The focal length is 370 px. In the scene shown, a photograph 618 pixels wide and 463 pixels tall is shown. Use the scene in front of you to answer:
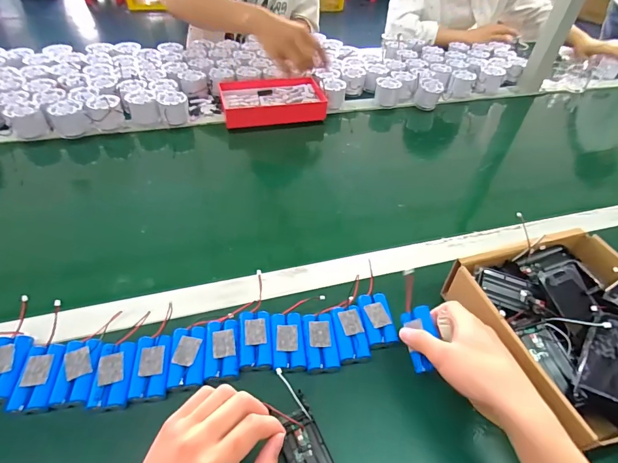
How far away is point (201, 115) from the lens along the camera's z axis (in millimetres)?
785

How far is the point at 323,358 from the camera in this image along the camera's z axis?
0.413 m

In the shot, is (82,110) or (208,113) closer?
(82,110)

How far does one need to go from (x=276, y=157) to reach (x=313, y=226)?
0.364 metres

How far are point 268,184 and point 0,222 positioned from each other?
3.817 feet

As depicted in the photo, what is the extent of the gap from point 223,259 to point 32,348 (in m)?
1.041

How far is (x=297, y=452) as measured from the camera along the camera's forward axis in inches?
13.96

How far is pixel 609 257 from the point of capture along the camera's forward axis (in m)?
0.469

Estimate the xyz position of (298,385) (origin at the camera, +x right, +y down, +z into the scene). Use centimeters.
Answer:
(-1.1, 16.5, 39.8)

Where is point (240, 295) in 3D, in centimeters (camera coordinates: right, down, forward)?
(-8.8, 8.2, 47.9)

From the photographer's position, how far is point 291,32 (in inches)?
27.69

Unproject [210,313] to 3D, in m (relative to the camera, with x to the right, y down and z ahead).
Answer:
(-0.121, 0.100, 0.456)

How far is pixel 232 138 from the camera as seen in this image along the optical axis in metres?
0.783

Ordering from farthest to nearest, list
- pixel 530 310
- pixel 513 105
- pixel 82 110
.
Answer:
pixel 513 105 → pixel 82 110 → pixel 530 310

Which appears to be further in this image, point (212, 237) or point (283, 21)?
point (212, 237)

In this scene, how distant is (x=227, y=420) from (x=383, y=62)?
885 mm

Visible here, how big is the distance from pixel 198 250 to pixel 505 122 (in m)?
1.088

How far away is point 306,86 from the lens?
851 millimetres

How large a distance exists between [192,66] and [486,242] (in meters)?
0.720

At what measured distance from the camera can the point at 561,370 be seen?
0.369m

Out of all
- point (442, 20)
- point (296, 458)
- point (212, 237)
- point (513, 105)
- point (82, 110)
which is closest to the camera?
point (296, 458)

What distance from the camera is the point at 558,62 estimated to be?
1013mm
